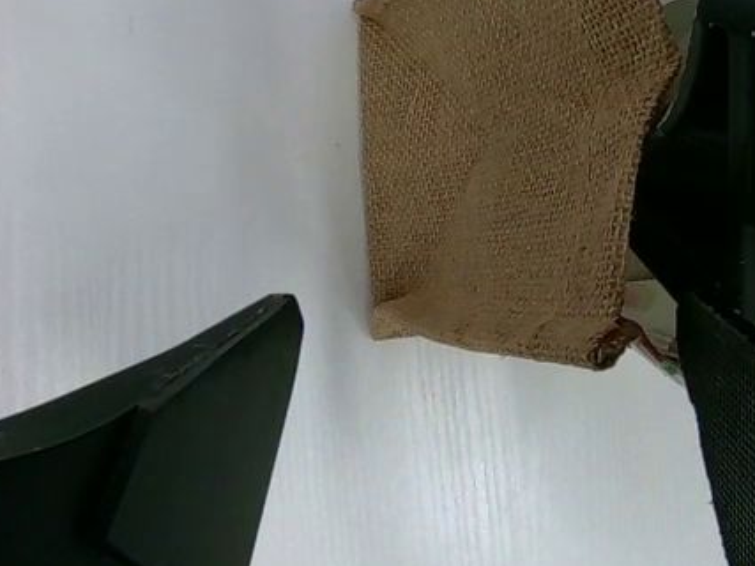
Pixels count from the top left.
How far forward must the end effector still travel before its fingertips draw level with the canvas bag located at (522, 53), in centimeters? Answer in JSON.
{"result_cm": 8.7}

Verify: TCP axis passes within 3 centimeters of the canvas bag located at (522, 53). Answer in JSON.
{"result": true}

